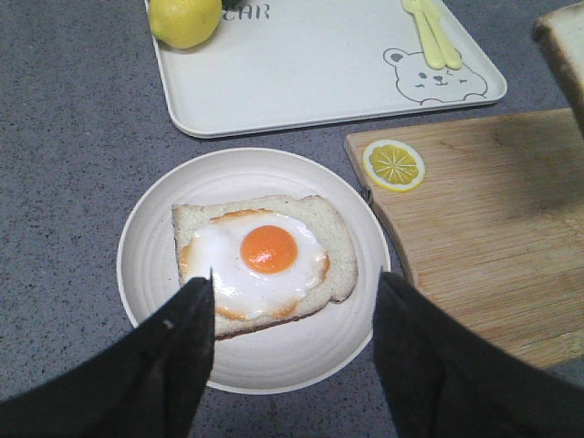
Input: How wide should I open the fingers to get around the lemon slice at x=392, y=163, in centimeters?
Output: The lemon slice at x=392, y=163 is roughly 5.8 cm across.
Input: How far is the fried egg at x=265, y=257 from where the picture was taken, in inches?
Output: The fried egg at x=265, y=257 appears at a camera distance of 12.8 in.
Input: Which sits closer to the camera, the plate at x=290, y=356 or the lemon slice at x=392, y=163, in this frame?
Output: Of the plate at x=290, y=356 and the lemon slice at x=392, y=163, the camera is closer to the plate.
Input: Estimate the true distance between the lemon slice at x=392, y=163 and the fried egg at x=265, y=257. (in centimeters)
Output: The distance of the lemon slice at x=392, y=163 from the fried egg at x=265, y=257 is about 15.8 cm.
